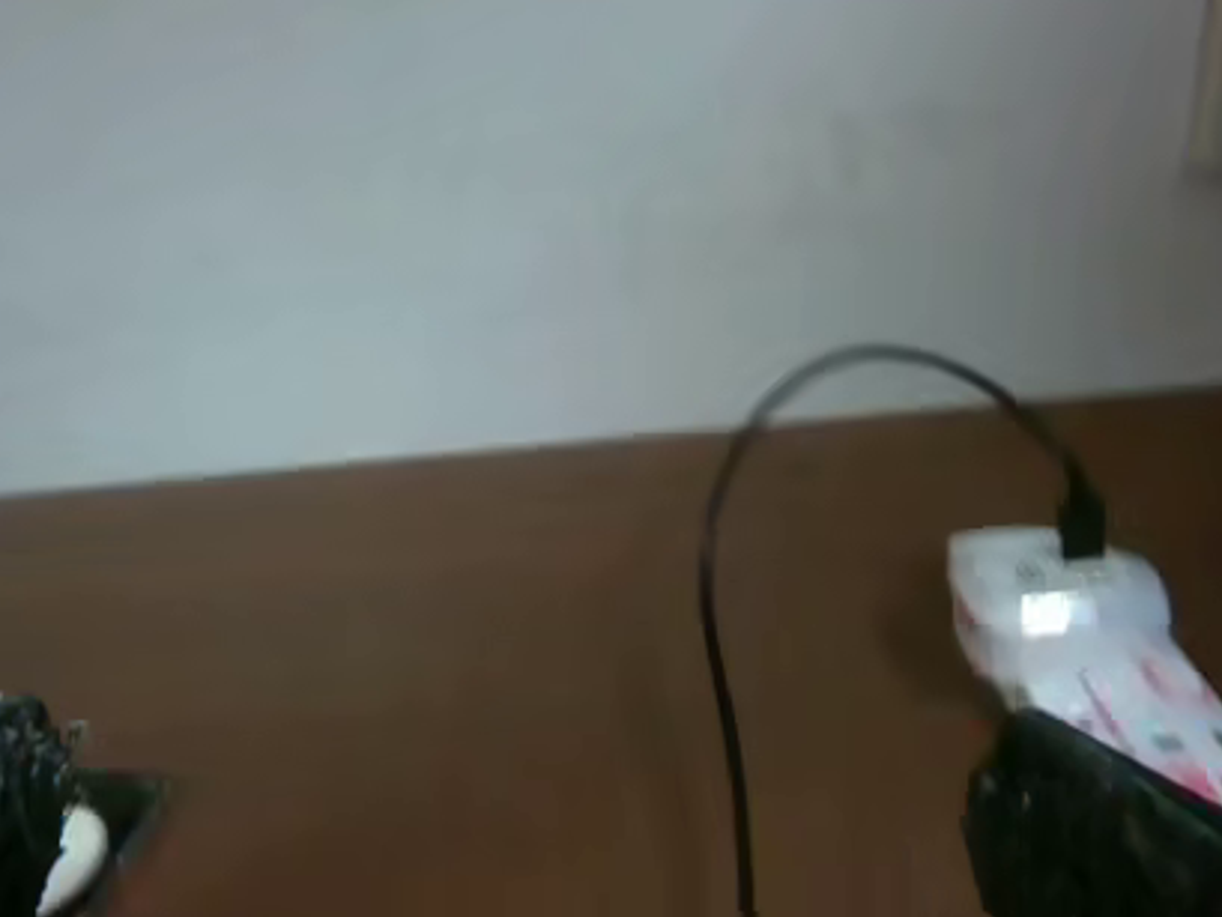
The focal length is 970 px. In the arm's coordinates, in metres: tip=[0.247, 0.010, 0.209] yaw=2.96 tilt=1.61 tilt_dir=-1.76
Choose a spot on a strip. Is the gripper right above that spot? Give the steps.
Strip: at (1139, 685)
Where the gripper would land: below the image
Gap right in the image ≈ 0.191 m
Gap up in the image ≈ 0.210 m
Image right, in the arm's axes = (cos(yaw), sin(yaw)) = (cos(2.96), sin(2.96)) = (-0.984, 0.181)
Image up, in the arm's axes = (-sin(yaw), cos(yaw)) = (-0.181, -0.984)
Move = gap right * image right + gap up * image up = 0.191 * (-0.984, 0.181) + 0.210 * (-0.181, -0.984) = (-0.226, -0.172) m
Target = tip + move = (0.247, 0.010) + (-0.226, -0.172) = (0.021, -0.162) m
Length of the move = sqrt((-0.226)^2 + (-0.172)^2) = 0.284 m
Lined up (within 0.02 m)? 0.284 >= 0.02, so no
